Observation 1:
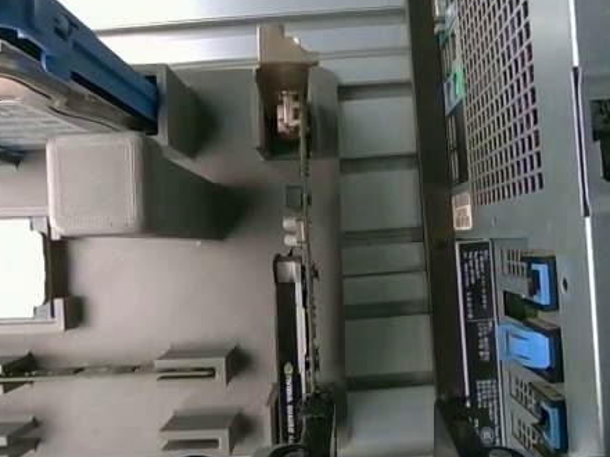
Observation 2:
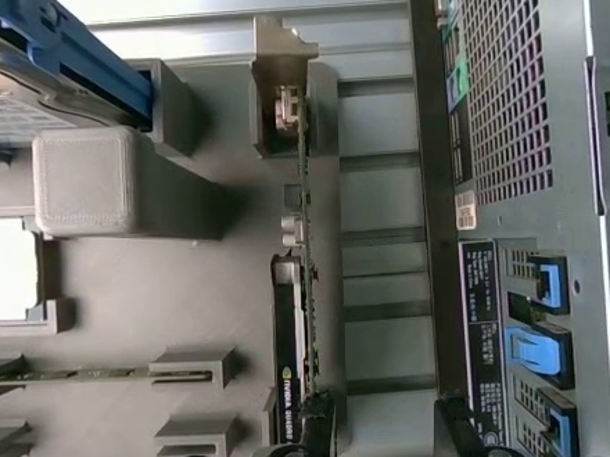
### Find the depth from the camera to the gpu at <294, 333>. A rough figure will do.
About 21 cm.

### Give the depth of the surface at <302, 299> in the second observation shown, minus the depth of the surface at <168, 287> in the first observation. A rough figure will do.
-9 cm.

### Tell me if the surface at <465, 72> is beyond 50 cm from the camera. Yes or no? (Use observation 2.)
No.

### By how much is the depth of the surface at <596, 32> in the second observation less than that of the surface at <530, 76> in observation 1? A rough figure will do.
4 cm.

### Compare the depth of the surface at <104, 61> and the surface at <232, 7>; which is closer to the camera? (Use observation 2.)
The surface at <104, 61>.

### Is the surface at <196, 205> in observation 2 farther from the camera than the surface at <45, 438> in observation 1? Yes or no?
No.

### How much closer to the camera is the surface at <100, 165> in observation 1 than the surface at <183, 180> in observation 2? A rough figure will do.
5 cm.

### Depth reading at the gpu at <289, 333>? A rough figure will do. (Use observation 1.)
About 22 cm.

